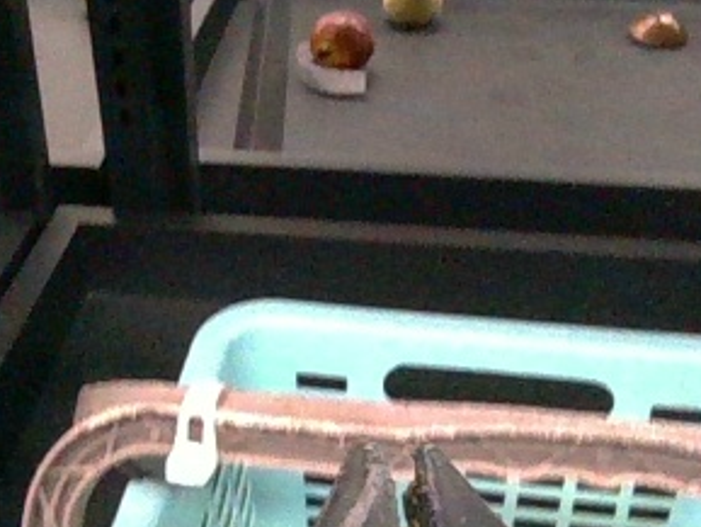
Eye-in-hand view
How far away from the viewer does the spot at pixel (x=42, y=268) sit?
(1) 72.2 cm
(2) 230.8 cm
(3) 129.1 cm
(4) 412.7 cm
(1) 72.2 cm

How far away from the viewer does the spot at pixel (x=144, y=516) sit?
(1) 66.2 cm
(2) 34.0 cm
(2) 34.0 cm

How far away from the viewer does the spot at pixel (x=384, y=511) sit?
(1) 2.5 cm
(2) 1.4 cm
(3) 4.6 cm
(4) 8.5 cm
(4) 8.5 cm

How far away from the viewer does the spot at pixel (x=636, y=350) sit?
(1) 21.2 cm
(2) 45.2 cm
(2) 45.2 cm

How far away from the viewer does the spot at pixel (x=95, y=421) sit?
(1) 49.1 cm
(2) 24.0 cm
(2) 24.0 cm

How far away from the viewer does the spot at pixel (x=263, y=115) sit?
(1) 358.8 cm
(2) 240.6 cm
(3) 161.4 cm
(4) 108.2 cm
(4) 108.2 cm

